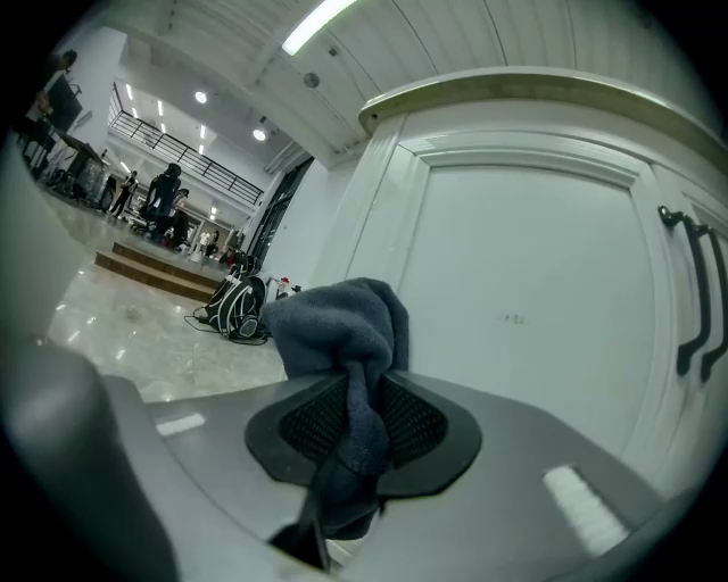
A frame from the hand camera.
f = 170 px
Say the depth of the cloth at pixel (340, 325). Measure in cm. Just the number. 9.5
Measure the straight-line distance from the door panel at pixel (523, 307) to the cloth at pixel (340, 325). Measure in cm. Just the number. 10.7
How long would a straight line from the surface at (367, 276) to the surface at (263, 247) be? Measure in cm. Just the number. 467.2
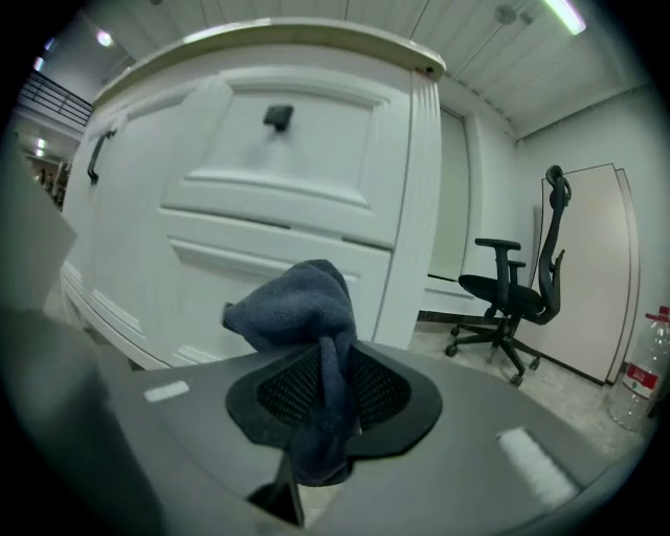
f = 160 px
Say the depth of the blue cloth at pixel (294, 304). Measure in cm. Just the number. 9.3
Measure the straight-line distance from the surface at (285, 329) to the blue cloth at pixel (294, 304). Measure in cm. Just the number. 1.9
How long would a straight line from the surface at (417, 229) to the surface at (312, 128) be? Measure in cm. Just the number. 16.5
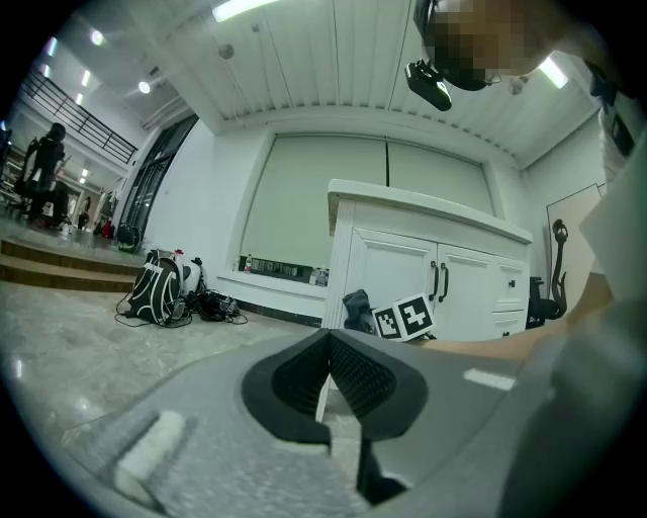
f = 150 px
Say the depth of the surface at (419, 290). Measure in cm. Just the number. 40.7
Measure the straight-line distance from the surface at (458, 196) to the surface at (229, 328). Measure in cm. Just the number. 290.5
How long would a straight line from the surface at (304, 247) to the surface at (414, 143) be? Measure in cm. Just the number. 222.0
